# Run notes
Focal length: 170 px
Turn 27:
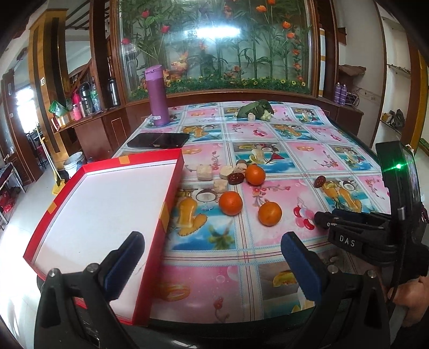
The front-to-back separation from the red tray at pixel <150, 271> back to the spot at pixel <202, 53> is 92.7 cm.
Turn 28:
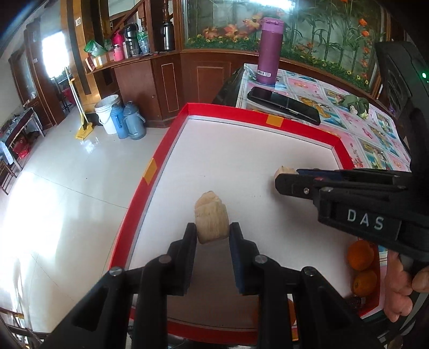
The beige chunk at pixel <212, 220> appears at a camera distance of 11.0 cm.
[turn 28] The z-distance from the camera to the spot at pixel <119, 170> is 120.9 cm.
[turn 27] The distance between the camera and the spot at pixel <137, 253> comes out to 9.5 cm.
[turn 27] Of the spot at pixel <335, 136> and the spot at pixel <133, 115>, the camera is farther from the spot at pixel <133, 115>.
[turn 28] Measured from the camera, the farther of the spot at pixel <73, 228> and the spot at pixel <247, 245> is the spot at pixel <73, 228>.
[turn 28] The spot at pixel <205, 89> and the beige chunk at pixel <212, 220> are 143.7 cm apart.
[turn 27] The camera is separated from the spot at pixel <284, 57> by 104.7 cm.
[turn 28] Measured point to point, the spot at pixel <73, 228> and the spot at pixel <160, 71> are 141.4 cm apart.
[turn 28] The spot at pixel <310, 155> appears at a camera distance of 21.2 cm.
